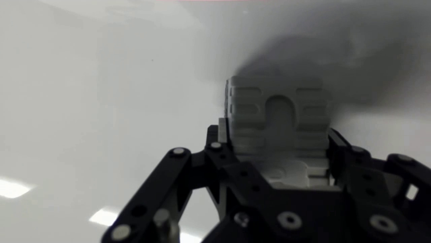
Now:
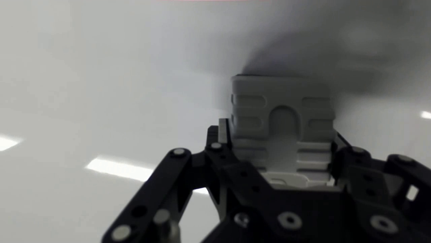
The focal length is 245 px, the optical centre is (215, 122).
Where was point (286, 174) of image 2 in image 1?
out of view
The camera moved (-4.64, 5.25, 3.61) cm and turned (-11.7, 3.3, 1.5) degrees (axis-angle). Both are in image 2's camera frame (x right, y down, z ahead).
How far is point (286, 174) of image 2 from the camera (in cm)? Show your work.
In image 1: out of view, so can't triangulate
Depth ≈ 14.6 cm
